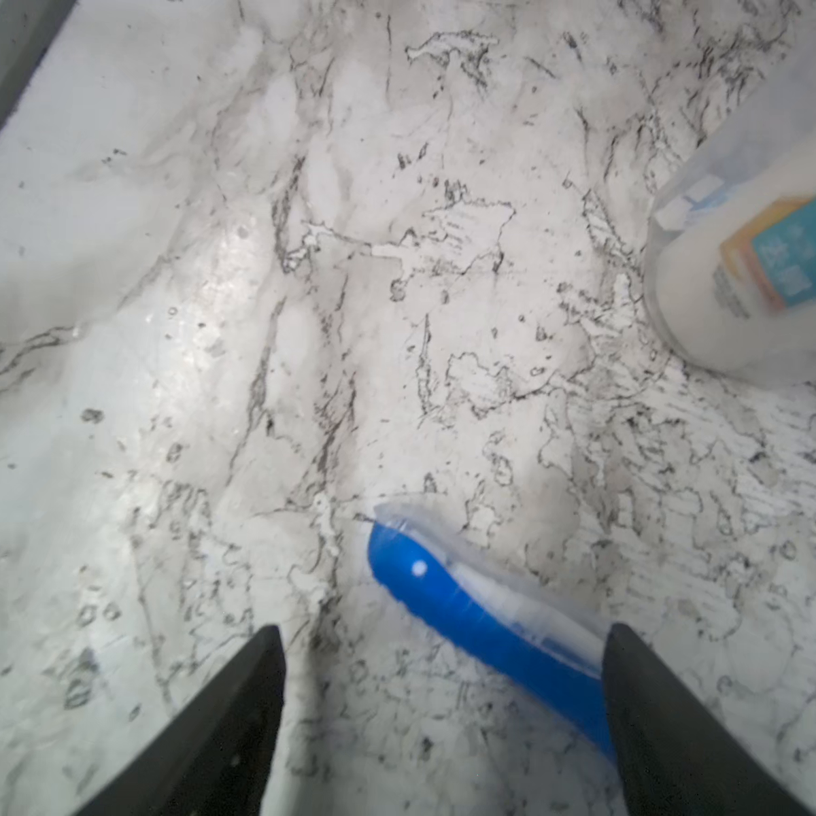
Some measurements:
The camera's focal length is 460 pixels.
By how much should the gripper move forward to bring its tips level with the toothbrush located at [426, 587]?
1.3 centimeters
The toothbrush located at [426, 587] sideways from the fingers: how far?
0.6 centimeters to the left
